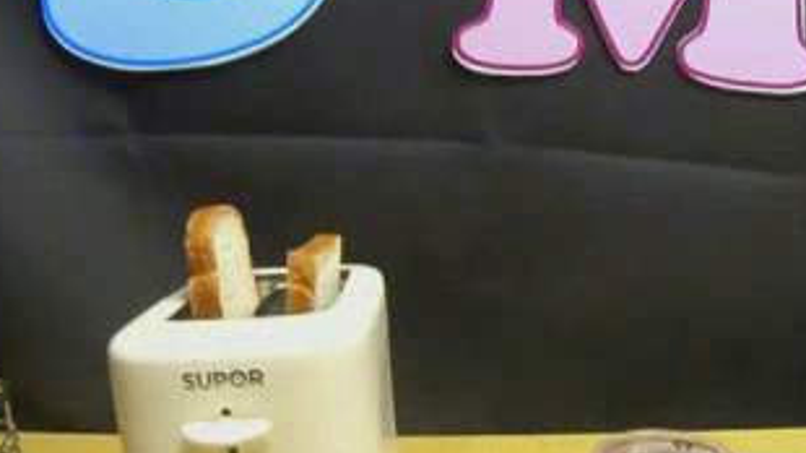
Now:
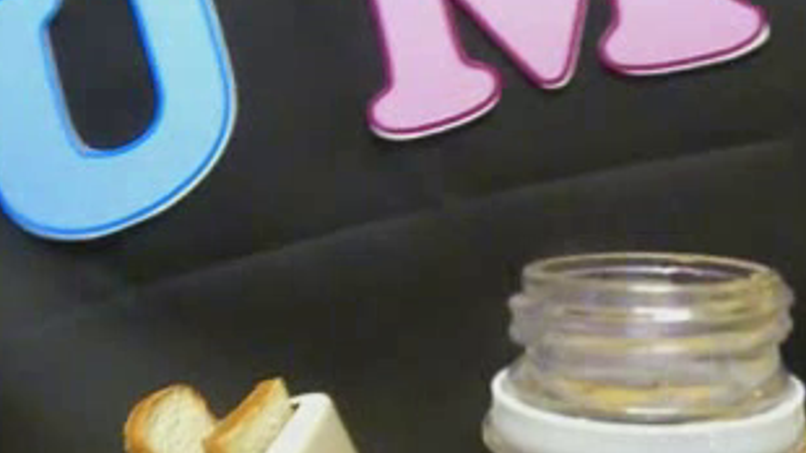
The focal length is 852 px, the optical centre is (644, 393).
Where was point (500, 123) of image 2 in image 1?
[568, 85]
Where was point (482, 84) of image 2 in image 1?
[566, 45]
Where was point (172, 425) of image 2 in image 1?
[230, 241]
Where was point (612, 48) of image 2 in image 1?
[688, 52]
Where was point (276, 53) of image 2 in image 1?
out of view
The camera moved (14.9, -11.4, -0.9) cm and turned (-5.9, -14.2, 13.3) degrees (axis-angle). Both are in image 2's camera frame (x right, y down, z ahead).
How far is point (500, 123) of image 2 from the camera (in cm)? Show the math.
Same point in image 1: (568, 85)
Lens distortion: too large to triangulate
Depth by eye ≈ 67.9 cm
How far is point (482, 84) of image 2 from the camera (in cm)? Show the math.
Same point in image 1: (566, 45)
Lens distortion: too large to triangulate
Depth by eye ≈ 66.5 cm
